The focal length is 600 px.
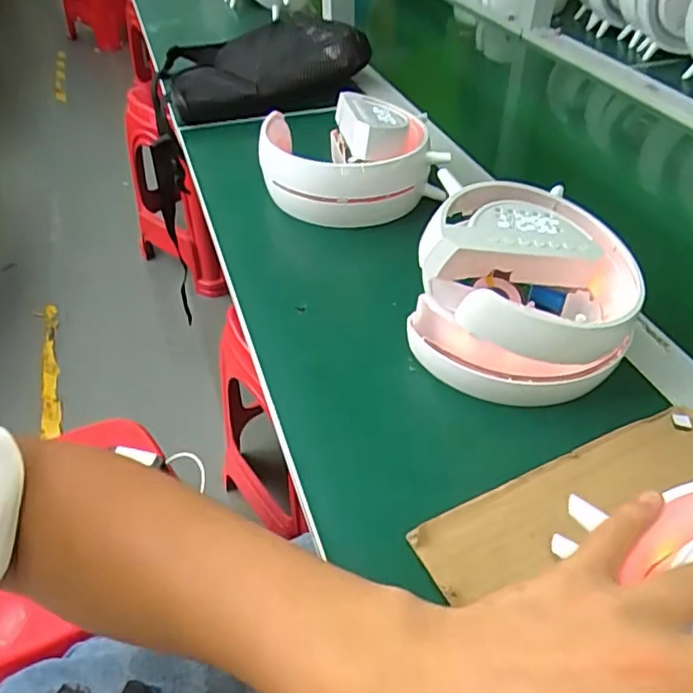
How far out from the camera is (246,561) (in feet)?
0.811

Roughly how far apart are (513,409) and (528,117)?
97.3 cm

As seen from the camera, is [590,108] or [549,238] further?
[590,108]

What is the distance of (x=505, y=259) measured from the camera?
38.5 centimetres

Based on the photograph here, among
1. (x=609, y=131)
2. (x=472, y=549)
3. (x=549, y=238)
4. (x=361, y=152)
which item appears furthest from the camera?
(x=609, y=131)

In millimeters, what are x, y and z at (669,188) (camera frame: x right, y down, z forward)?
(498, -243, 921)

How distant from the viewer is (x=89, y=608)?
267mm

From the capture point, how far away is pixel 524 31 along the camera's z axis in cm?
102.5

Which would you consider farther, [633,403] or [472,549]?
[633,403]

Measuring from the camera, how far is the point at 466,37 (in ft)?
5.015

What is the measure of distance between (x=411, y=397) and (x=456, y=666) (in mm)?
223

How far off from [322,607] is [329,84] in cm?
74.7

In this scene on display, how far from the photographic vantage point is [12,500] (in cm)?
27.0

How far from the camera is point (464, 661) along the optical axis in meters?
0.193

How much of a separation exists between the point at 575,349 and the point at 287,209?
12.21 inches

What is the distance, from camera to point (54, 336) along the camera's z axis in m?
1.444

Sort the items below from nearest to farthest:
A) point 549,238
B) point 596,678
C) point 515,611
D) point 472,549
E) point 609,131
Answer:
point 596,678 < point 515,611 < point 472,549 < point 549,238 < point 609,131

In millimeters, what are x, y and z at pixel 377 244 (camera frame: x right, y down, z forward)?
(27, -88, 517)

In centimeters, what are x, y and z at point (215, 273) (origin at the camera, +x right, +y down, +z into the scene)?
(-32.5, -18.1, 147.9)

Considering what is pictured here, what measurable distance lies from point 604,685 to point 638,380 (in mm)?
257

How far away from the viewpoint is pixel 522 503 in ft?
1.074

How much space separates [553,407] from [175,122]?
53.7cm

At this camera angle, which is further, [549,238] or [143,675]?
[549,238]
